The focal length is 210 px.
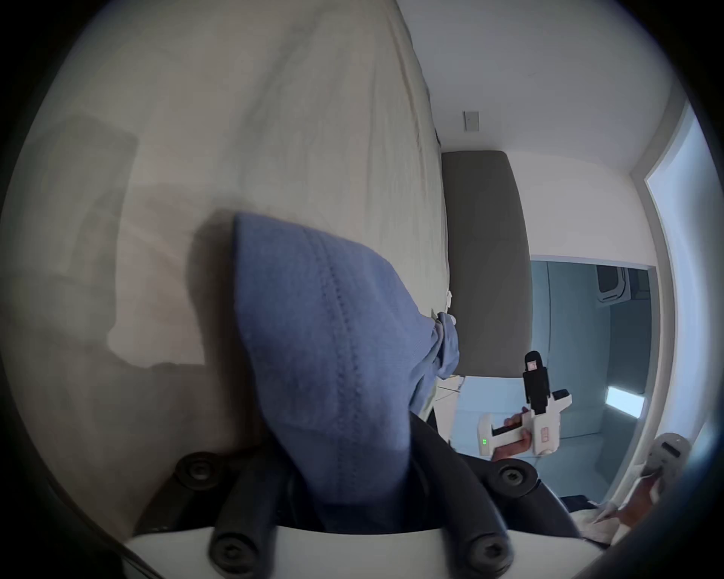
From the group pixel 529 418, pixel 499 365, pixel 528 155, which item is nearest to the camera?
pixel 529 418

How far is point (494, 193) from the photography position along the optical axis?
107.8 cm

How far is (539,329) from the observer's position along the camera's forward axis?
8.088ft

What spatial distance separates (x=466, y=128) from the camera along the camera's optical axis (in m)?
1.07

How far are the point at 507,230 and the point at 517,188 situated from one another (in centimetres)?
33.4

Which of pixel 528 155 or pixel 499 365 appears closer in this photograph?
pixel 499 365

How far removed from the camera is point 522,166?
106.5cm

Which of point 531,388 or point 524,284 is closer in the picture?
point 531,388

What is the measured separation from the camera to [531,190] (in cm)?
103.0

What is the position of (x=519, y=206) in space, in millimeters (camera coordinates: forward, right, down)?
(1003, 944, -510)

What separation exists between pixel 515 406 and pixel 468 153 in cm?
308.9

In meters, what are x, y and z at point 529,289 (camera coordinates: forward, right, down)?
(0.930, 0.902, -0.008)

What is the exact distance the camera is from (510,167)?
105.0cm

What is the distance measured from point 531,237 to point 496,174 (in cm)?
46.7

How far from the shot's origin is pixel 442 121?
106.8cm

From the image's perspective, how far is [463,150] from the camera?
121.0 cm

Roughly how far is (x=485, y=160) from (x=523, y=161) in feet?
1.04

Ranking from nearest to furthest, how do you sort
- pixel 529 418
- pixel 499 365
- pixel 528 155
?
1. pixel 529 418
2. pixel 499 365
3. pixel 528 155

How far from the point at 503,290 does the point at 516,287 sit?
7.9 cm

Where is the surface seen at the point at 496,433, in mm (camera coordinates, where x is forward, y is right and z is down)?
(350, 302, 321)

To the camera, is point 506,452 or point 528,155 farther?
point 528,155

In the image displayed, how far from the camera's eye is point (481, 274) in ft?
3.45

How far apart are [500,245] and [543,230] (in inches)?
14.48
